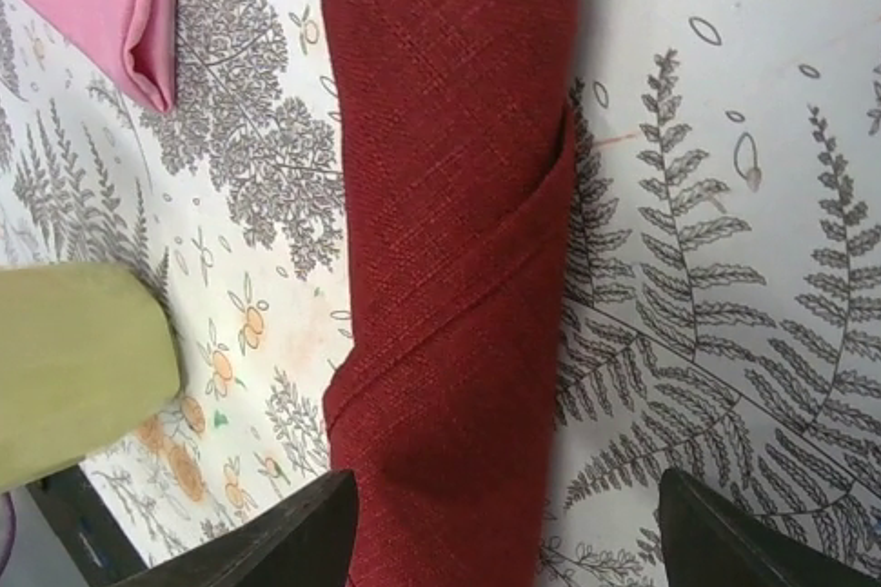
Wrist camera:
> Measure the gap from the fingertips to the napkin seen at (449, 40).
Distance is 8.5 cm.
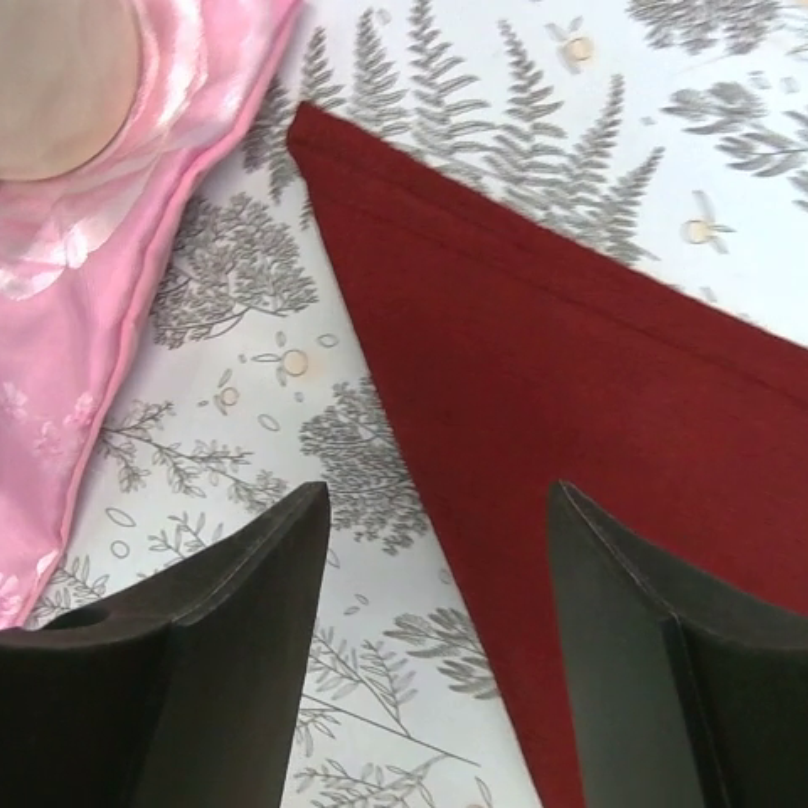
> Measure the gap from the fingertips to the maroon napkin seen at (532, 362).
Distance is 8.8 cm.
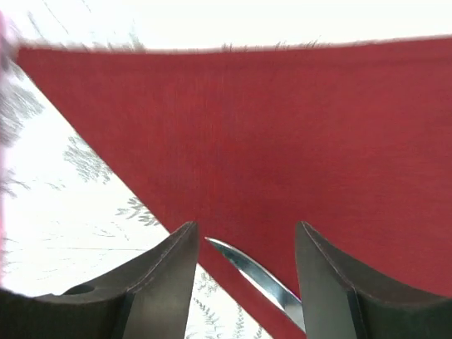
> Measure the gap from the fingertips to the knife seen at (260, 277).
Distance is 14.4 cm.
